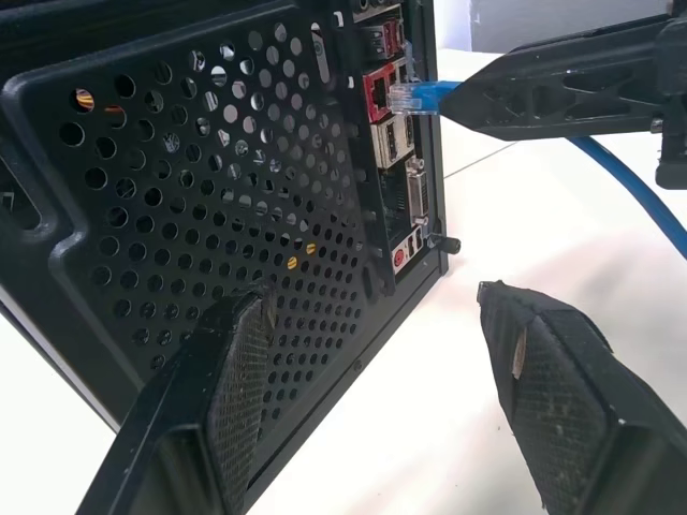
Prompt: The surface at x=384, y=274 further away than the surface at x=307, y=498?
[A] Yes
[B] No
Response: A

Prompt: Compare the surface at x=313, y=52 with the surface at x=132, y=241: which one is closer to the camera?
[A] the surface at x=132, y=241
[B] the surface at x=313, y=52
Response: A

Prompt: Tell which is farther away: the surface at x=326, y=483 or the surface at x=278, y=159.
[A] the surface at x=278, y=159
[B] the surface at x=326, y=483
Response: B

